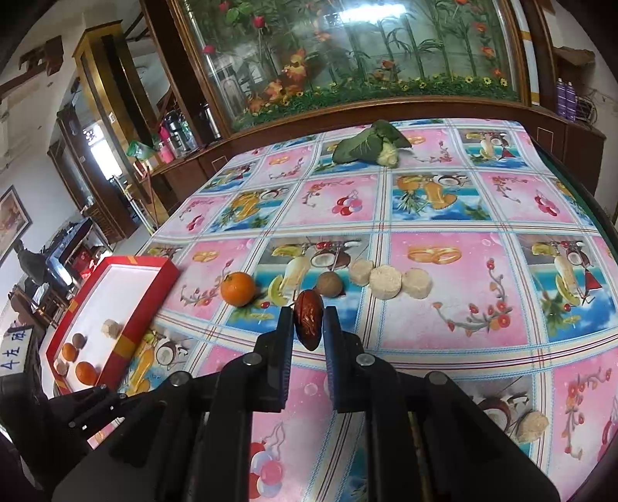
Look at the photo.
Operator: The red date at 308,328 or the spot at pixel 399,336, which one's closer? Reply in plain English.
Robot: Between the spot at pixel 399,336 and the red date at 308,328, the one more in the foreground is the red date at 308,328.
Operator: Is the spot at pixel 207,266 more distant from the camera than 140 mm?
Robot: yes
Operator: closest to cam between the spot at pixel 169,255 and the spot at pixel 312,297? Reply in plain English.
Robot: In the comparison between the spot at pixel 169,255 and the spot at pixel 312,297, the closer to the camera is the spot at pixel 312,297.
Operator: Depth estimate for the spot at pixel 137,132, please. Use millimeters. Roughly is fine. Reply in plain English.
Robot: In this image, the depth of the spot at pixel 137,132 is roughly 1533 mm.
